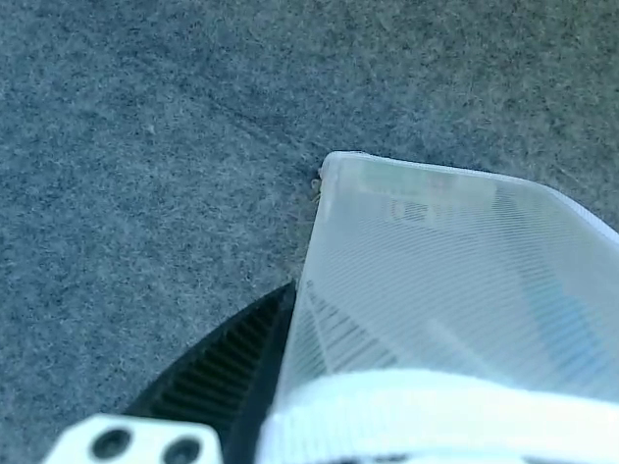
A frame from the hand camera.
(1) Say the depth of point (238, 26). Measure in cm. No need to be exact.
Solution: Roughly 22 centimeters.
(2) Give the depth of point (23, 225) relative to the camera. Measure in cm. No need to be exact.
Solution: Roughly 22 centimeters.
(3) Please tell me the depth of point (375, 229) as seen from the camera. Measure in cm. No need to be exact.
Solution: Roughly 22 centimeters.
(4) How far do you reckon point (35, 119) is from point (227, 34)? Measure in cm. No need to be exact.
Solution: Roughly 10 centimeters.
